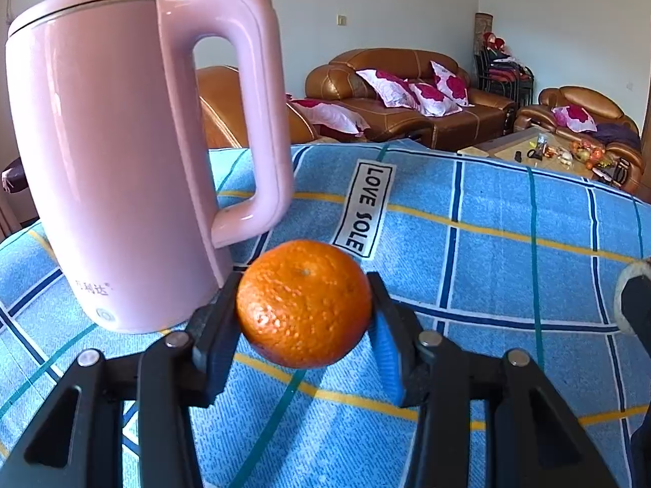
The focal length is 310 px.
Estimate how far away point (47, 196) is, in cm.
13.1
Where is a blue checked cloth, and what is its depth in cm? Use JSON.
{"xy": [489, 247], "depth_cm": 21.6}
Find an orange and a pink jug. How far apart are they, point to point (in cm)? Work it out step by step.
Orange: pixel (302, 297), depth ≈ 8.7 cm
Pink jug: pixel (100, 63), depth ≈ 11.3 cm
Offset across the image ≈ 13.5 cm
Depth offset = 11.3 - 8.7 = 2.6 cm
Distance = √(offset across the image² + depth offset²) = √(13.5² + 2.6²) = 13.7 cm
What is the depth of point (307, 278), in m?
0.09
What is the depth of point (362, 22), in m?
2.41
